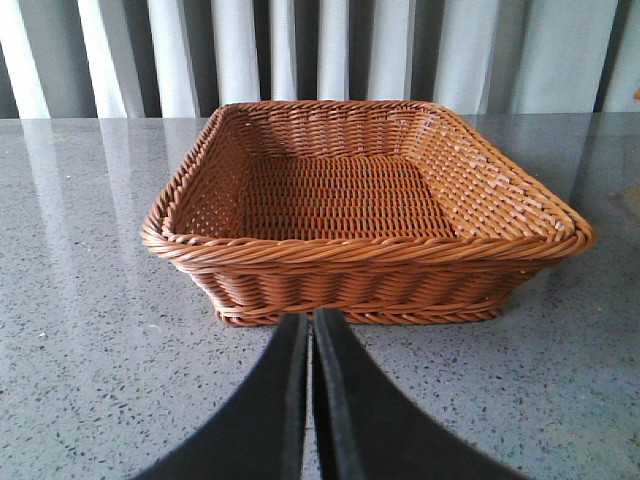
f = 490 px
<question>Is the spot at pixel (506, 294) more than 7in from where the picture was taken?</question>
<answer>Yep.</answer>
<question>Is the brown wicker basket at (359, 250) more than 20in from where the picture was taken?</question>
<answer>Nope.</answer>
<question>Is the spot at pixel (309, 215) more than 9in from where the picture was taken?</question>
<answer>Yep.</answer>
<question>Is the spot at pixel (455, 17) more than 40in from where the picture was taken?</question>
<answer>Nope.</answer>
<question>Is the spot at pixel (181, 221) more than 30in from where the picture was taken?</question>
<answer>Nope.</answer>
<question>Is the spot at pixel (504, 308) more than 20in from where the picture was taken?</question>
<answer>Nope.</answer>
